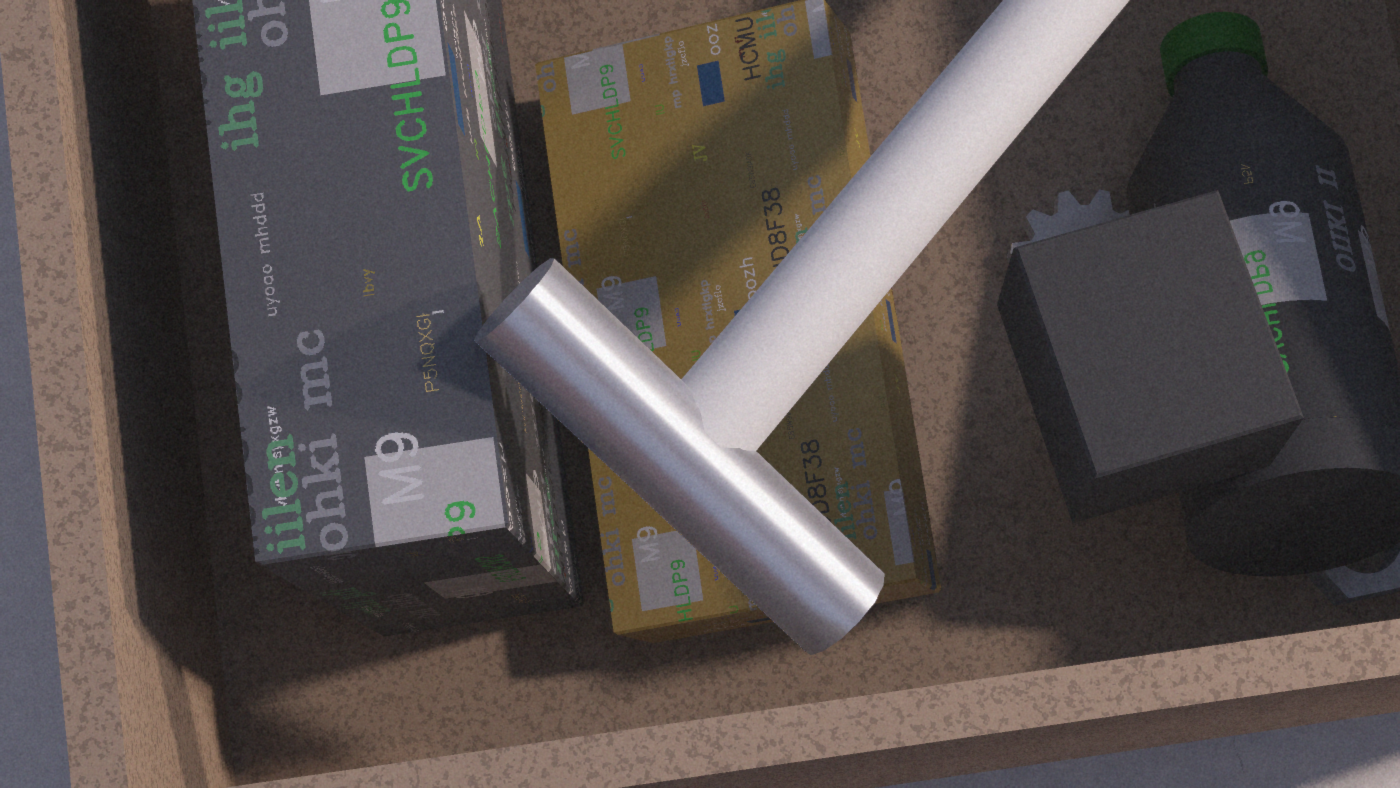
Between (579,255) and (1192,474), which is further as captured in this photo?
(579,255)

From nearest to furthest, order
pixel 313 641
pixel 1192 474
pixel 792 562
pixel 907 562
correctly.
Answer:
1. pixel 792 562
2. pixel 1192 474
3. pixel 907 562
4. pixel 313 641

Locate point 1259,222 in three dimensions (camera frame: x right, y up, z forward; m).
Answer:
(0.153, 0.047, 0.736)

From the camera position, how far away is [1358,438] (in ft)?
2.309

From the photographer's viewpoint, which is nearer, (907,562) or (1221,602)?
(907,562)

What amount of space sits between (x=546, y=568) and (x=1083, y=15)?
196 mm

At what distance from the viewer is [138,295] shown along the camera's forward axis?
72.1 cm

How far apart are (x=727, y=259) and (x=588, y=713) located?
13.8 cm

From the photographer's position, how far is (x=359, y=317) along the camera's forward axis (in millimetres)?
636

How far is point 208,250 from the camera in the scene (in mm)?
807

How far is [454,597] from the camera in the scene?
0.725 meters

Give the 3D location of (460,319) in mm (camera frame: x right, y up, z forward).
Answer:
(-56, 18, 634)

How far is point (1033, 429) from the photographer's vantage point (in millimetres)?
799

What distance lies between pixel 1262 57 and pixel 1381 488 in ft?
0.487

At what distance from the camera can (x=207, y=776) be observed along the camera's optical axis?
0.725 metres

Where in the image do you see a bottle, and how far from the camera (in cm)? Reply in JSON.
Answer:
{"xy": [1303, 301], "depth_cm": 72.3}

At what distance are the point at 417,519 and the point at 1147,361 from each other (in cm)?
18.4

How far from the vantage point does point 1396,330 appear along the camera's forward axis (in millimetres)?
807
